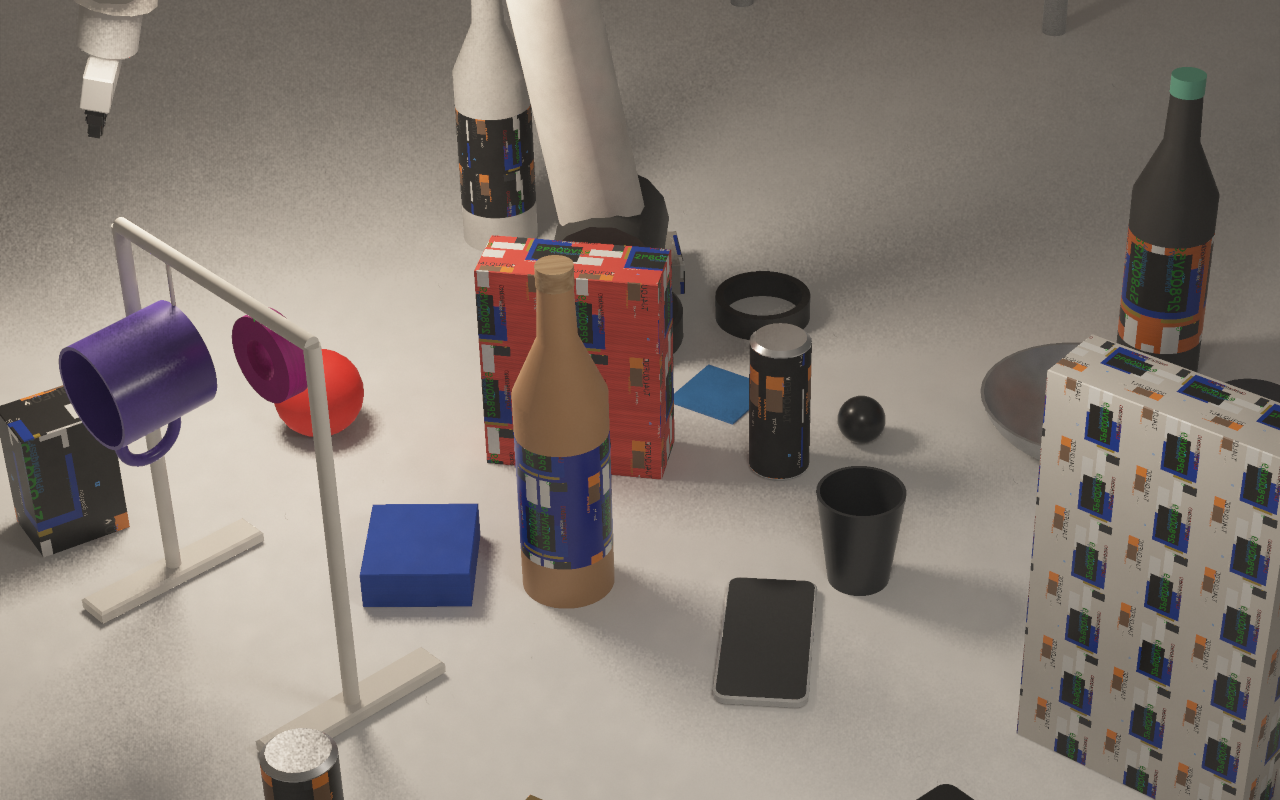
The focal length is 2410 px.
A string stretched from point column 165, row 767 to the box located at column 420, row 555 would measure 0.28 meters.
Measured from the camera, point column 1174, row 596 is 1.66 meters away.
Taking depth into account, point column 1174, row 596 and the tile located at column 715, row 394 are 0.65 meters apart.
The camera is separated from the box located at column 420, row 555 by 1.97 meters.
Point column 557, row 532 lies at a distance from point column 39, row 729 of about 0.43 meters.
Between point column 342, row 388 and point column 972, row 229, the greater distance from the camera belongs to point column 972, row 229.
